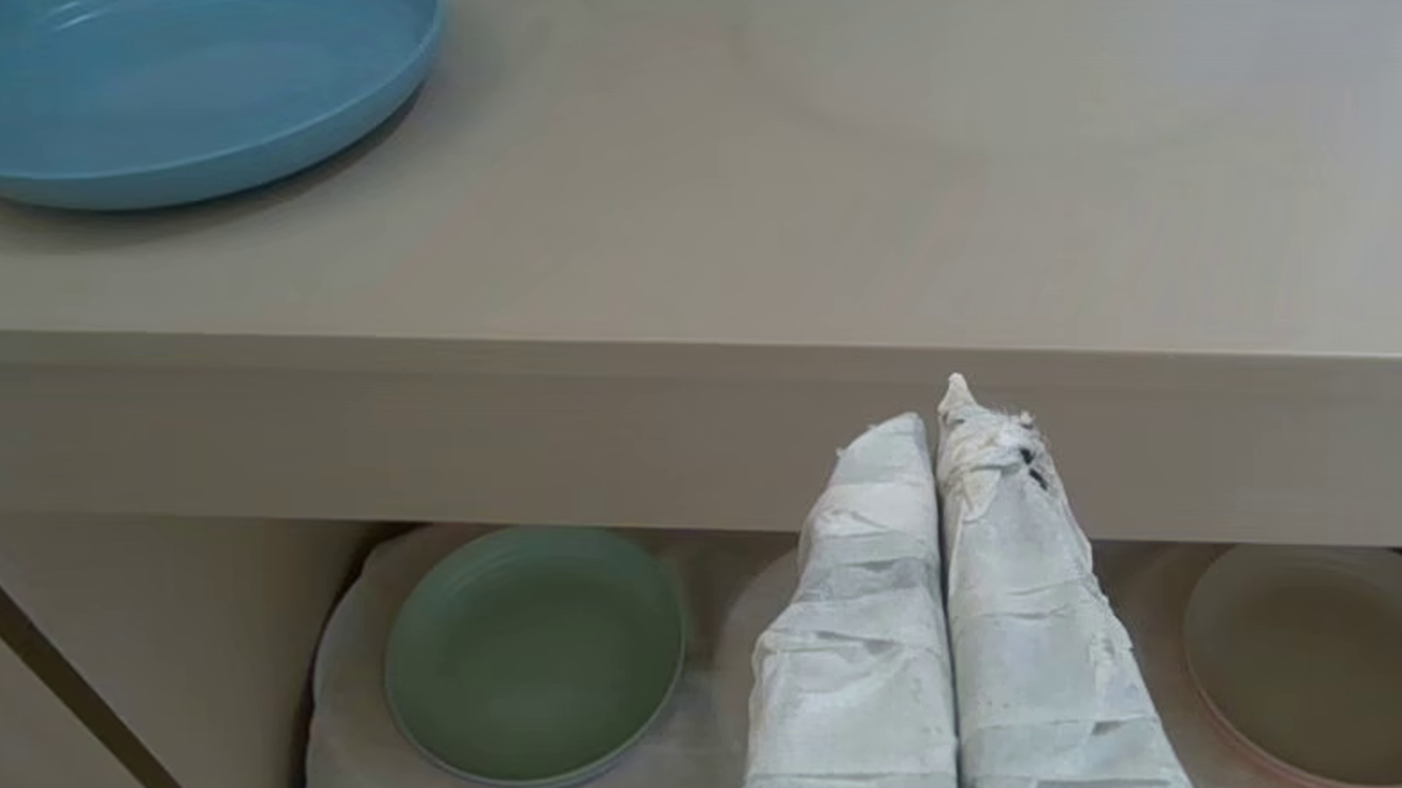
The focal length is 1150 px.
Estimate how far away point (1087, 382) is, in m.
0.334
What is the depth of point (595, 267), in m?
0.352
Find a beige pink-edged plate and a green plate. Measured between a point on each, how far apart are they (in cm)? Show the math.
Beige pink-edged plate: pixel (1340, 670), depth ≈ 72.3 cm
Green plate: pixel (536, 658), depth ≈ 75.8 cm
Difference across the image ≈ 51.7 cm
Depth difference = 75.8 − 72.3 = 3.5 cm
Straight-line distance = √(difference across the image² + depth difference²) = √(51.7² + 3.5²) = 51.8 cm
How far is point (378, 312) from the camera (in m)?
0.338
